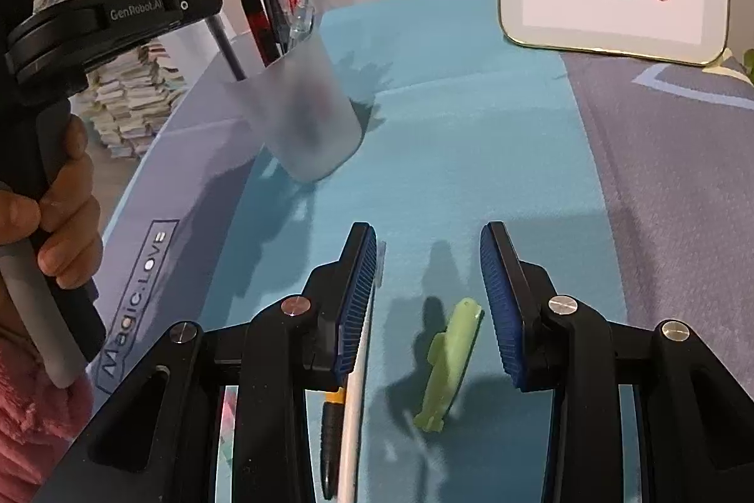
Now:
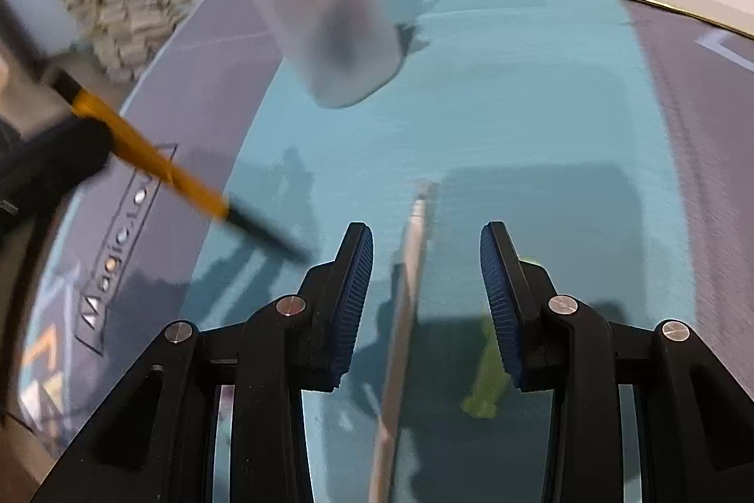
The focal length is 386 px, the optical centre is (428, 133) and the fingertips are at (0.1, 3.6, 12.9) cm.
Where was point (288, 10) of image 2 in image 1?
[258, 105]
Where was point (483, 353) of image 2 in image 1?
[430, 376]
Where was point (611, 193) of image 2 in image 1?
[548, 234]
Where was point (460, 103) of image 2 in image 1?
[413, 170]
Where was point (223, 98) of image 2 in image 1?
[215, 176]
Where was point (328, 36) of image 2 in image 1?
[294, 124]
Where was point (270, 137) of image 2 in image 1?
[256, 207]
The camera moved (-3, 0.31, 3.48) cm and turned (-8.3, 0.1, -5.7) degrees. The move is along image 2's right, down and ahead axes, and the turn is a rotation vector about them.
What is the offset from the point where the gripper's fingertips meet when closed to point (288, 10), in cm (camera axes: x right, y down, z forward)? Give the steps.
In image 1: (258, 105)
Lens distortion: too large to triangulate
Depth ≈ 17.7 cm
Right of the camera ≈ -7.0 cm
Down from the camera ≈ -6.1 cm
From the fingertips = (right, down, depth) - fingertips = (-7.0, -6.1, 17.7) - (0.1, 3.6, 12.9) = (-7.1, -9.7, 4.8) cm
Between the fingers? no
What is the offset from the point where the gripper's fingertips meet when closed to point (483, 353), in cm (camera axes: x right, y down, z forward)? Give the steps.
In image 1: (430, 376)
Lens distortion: too large to triangulate
Depth ≈ 13.3 cm
Right of the camera ≈ 2.2 cm
Down from the camera ≈ 8.7 cm
From the fingertips = (right, down, depth) - fingertips = (2.2, 8.7, 13.3) - (0.1, 3.6, 12.9) = (2.1, 5.1, 0.4) cm
Between the fingers? no
